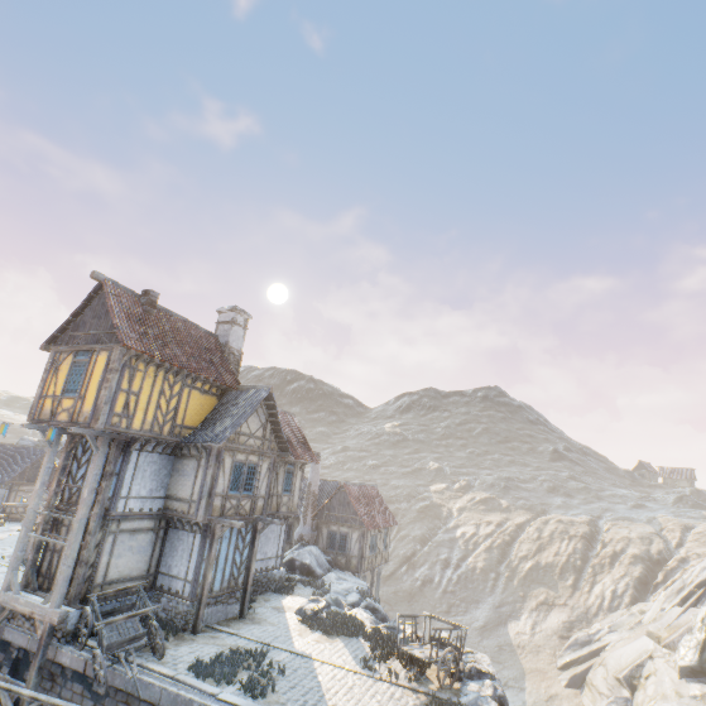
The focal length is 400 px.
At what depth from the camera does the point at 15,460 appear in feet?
116

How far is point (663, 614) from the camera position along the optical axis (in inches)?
1313

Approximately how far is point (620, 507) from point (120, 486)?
82465mm

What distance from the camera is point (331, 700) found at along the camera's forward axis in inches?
463

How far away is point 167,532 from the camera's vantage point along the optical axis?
1740 centimetres

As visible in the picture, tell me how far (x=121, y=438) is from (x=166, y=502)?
11.9 ft

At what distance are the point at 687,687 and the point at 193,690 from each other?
32.0m

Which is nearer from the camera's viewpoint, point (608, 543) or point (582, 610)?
point (582, 610)

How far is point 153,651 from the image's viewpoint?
13290mm

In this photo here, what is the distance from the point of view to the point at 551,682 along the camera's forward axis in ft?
111

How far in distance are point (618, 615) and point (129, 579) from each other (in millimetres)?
45913

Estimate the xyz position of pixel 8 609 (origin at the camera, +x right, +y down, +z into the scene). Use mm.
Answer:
(-12096, 9036, 14208)

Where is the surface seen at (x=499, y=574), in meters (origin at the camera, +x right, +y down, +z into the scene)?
(18.52, 28.09, 50.74)

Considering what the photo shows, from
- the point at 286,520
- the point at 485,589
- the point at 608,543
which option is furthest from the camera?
the point at 608,543

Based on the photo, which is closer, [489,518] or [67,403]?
[67,403]

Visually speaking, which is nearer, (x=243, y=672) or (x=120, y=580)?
(x=243, y=672)

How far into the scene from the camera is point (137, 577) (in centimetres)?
1602

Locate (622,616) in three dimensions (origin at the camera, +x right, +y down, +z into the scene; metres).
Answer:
(26.38, 25.99, 39.22)

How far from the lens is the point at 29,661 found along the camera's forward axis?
44.9ft

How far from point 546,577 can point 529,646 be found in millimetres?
11382

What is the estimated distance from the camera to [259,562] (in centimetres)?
2152

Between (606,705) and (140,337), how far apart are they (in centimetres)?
3877

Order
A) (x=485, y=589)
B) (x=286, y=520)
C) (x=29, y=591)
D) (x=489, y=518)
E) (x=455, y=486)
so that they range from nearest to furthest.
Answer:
1. (x=29, y=591)
2. (x=286, y=520)
3. (x=485, y=589)
4. (x=489, y=518)
5. (x=455, y=486)
